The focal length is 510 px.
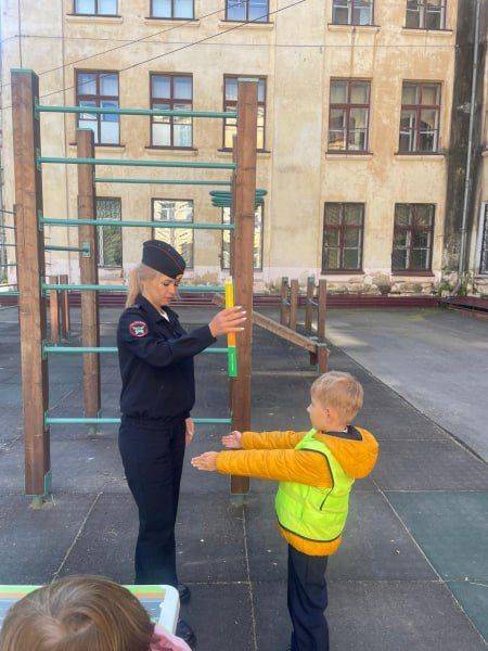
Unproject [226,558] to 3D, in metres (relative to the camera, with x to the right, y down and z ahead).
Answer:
(-0.10, 1.32, 2.89)

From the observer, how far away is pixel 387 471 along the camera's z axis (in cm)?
413

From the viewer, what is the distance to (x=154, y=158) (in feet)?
51.6

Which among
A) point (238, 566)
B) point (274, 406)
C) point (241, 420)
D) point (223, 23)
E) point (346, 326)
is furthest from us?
point (223, 23)

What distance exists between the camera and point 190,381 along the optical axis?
2426 mm

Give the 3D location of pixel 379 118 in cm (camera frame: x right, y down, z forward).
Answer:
(430, -659, 1625)

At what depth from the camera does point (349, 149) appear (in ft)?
54.1

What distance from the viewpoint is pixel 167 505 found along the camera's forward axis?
2334mm

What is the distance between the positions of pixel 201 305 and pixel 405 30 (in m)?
10.7

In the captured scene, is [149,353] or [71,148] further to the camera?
[71,148]

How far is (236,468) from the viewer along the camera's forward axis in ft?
6.64

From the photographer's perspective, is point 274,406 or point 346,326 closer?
point 274,406

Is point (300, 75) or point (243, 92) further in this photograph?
point (300, 75)

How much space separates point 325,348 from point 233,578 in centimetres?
452

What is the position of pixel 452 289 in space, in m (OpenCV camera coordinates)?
(6.90, -1.20, 16.86)

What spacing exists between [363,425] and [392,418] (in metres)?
0.46

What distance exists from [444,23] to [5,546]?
18.7 metres

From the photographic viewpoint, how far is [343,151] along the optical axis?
16.3 metres

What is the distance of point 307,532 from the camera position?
2025 millimetres

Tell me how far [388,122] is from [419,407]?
13.1 metres

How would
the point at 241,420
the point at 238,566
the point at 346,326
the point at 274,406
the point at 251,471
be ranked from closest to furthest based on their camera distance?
the point at 251,471 < the point at 238,566 < the point at 241,420 < the point at 274,406 < the point at 346,326

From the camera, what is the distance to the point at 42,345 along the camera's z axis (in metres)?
3.39

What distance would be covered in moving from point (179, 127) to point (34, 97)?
45.9 ft
